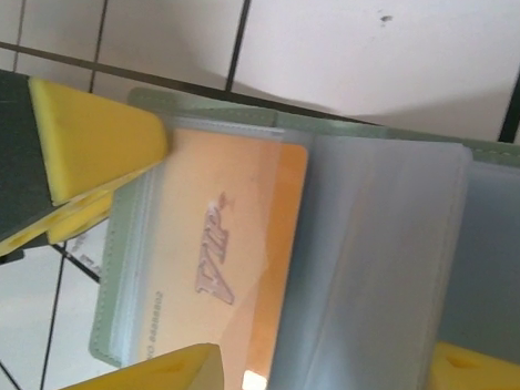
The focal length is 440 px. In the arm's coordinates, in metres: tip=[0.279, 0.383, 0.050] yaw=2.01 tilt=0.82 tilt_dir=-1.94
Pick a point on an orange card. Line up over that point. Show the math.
Orange card: pixel (228, 265)
Where the gripper would land: (342, 353)
Offset right in the image ≈ -0.044 m
Offset up in the image ≈ 0.020 m
Image right, in the arm's axes = (cos(yaw), sin(yaw)) = (cos(2.01), sin(2.01)) = (-0.425, 0.905)
Image up, in the arm's axes = (-sin(yaw), cos(yaw)) = (-0.905, -0.425)
Move = offset right * image right + offset up * image up = -0.044 * (-0.425, 0.905) + 0.020 * (-0.905, -0.425) = (0.001, -0.048) m
New position = tip + move = (0.279, 0.383) + (0.001, -0.048) = (0.280, 0.335) m
Distance to move = sqrt(0.001^2 + (-0.048)^2) = 0.048 m
Lined up to begin with (within 0.02 m)? 0.048 >= 0.02, so no
